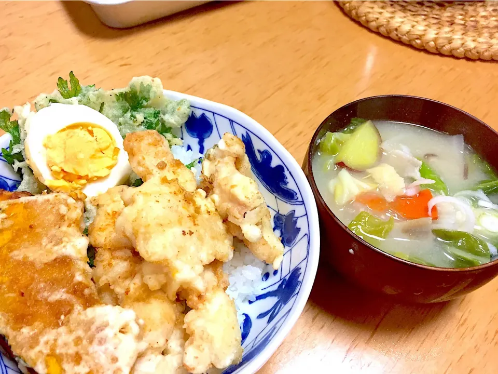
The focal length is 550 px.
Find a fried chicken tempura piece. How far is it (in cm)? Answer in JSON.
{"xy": [171, 215], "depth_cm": 21.0}
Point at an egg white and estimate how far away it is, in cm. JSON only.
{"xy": [60, 121], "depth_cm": 25.5}
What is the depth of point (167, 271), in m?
0.202
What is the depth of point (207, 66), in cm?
34.7
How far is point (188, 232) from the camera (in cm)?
20.8
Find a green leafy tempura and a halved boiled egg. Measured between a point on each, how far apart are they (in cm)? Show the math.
Green leafy tempura: pixel (125, 104), depth: about 27.6 cm
Halved boiled egg: pixel (75, 149), depth: about 25.1 cm
Gap in the image plane: about 3.0 cm
Depth gap = 27.6 - 25.1 = 2.5 cm
Straight-line distance = sqrt(gap in the image plane^2 + depth gap^2) = sqrt(3.0^2 + 2.5^2) = 3.9 cm
